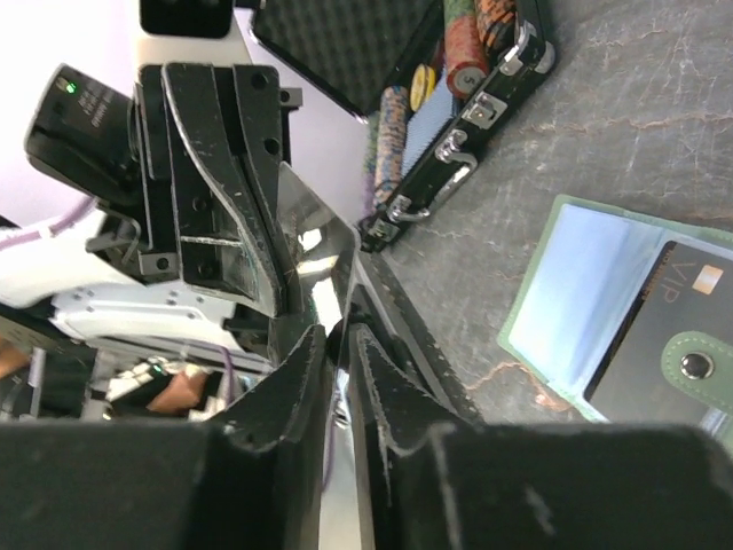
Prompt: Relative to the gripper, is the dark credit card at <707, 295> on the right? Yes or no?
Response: Yes

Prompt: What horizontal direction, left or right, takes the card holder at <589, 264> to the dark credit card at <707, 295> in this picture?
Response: Right

